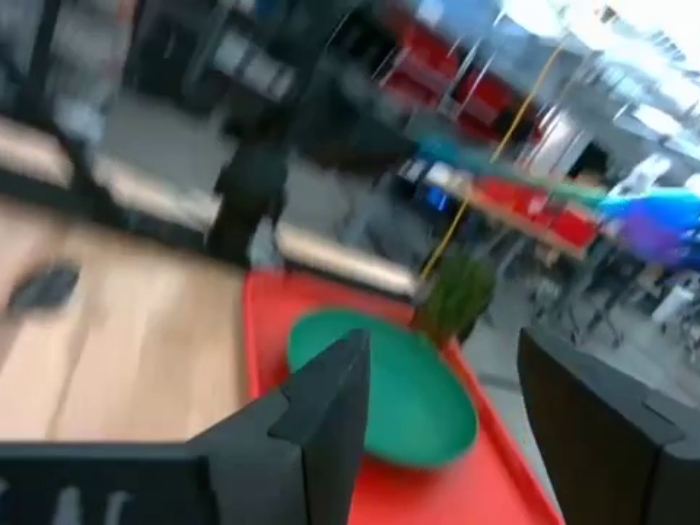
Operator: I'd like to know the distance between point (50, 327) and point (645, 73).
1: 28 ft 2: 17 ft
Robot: 2: 17 ft
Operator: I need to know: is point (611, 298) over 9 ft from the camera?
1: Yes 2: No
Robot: 1: Yes
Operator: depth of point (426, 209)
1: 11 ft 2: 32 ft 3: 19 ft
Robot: 1: 11 ft
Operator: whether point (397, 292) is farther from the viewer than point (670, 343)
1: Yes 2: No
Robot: 2: No
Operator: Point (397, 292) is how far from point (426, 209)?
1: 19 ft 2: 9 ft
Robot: 2: 9 ft
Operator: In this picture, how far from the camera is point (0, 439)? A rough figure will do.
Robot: 1 ft
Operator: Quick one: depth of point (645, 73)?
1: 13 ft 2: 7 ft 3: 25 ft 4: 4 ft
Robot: 1: 13 ft
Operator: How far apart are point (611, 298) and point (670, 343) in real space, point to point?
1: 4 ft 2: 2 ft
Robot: 1: 4 ft
